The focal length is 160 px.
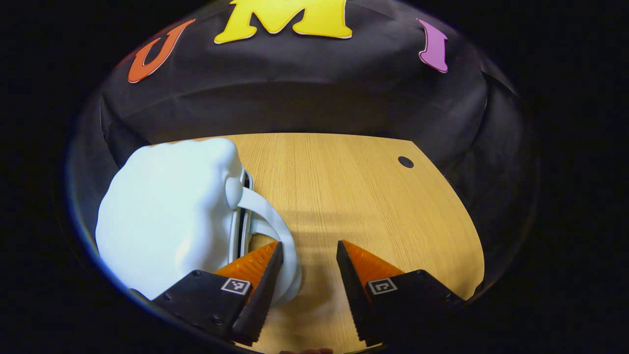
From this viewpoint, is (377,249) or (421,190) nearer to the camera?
(377,249)

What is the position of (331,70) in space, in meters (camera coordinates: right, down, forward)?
(0.048, -0.317, 0.307)

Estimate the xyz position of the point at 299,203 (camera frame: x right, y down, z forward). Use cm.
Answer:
(-2.7, 5.1, 28.4)

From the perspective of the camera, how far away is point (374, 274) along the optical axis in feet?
0.27

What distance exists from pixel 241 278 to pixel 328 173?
29.7 centimetres

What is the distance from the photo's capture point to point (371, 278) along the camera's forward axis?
0.08m

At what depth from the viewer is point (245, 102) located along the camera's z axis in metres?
0.35

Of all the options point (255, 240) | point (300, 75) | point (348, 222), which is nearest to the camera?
point (255, 240)

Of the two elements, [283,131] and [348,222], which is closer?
[348,222]

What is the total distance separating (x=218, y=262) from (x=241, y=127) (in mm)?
426

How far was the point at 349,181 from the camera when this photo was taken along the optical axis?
33.5cm

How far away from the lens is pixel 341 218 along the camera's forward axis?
10.55 inches

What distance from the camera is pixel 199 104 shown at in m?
0.31

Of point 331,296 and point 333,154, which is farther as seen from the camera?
point 333,154

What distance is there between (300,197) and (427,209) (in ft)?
0.98

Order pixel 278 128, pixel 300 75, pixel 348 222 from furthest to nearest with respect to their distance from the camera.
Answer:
pixel 278 128 → pixel 300 75 → pixel 348 222

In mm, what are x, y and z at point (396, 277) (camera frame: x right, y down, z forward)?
(50, 68, 66)

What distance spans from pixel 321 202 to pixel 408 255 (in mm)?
206

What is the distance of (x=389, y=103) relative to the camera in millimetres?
390

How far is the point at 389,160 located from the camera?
40.6 centimetres

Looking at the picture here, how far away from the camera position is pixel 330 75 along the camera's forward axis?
0.32 metres

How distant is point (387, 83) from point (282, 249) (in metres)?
0.51

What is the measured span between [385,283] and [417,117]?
587 mm
